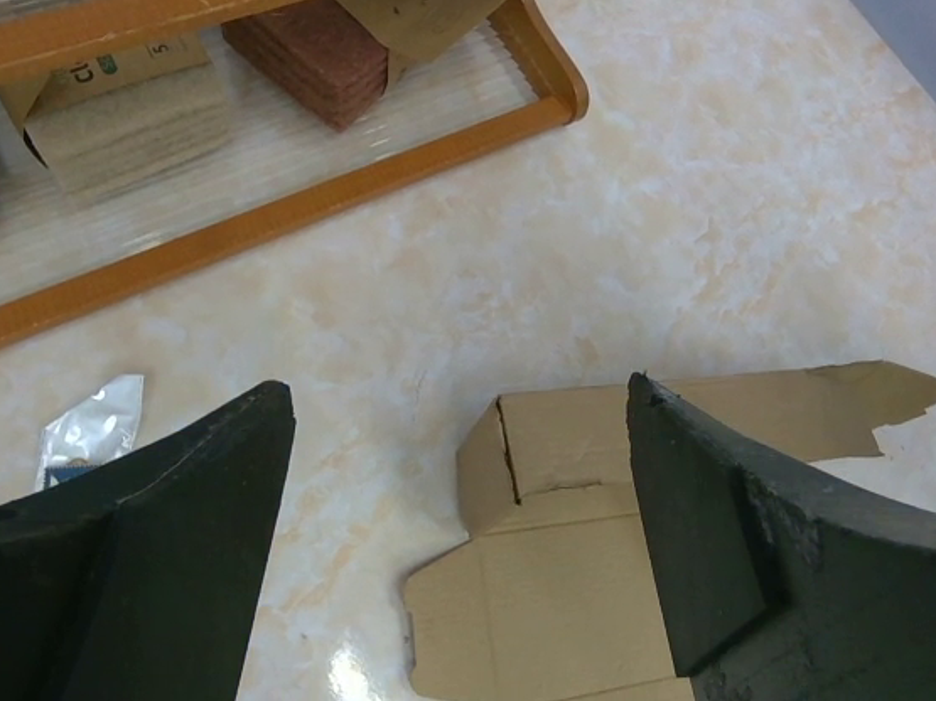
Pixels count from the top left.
Input: What's the approach-axis offset to the cardboard located at 538,617 from the fingertips?
Output: ~2.4cm
Input: How far away from the fingertips is the small plastic packet?
Output: ~27.9cm
Input: does the gripper need to shift left to line up with the cardboard located at 538,617
Output: no
